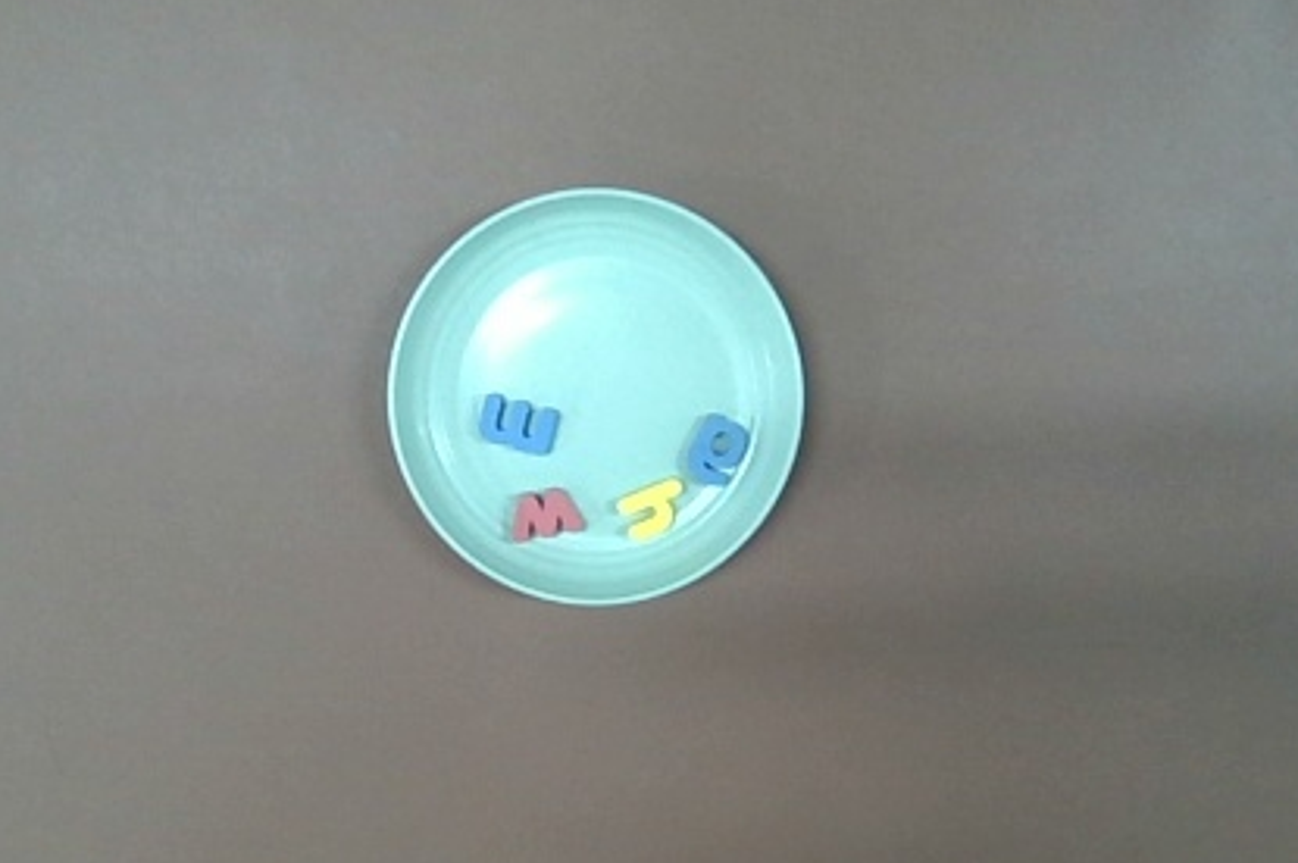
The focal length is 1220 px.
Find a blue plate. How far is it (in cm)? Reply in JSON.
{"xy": [598, 364], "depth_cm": 59.9}
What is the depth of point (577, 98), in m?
0.58
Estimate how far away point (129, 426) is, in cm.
61.1
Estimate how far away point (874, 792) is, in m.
0.65
